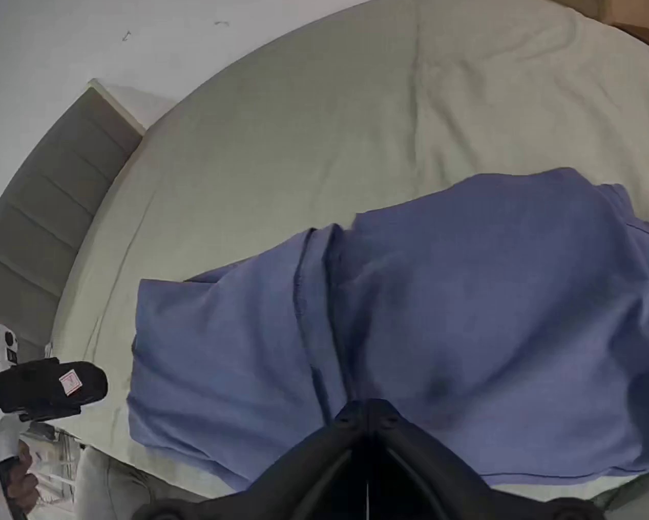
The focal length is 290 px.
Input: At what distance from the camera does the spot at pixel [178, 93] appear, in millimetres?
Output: Roughly 1005 millimetres
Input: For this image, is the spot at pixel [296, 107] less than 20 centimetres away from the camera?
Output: Nope
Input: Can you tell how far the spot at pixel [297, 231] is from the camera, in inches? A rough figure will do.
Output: Roughly 10 inches
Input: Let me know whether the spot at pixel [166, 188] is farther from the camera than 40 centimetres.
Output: Yep
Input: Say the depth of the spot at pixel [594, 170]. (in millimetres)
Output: Roughly 153 millimetres
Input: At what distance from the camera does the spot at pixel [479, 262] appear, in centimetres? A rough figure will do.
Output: Roughly 13 centimetres
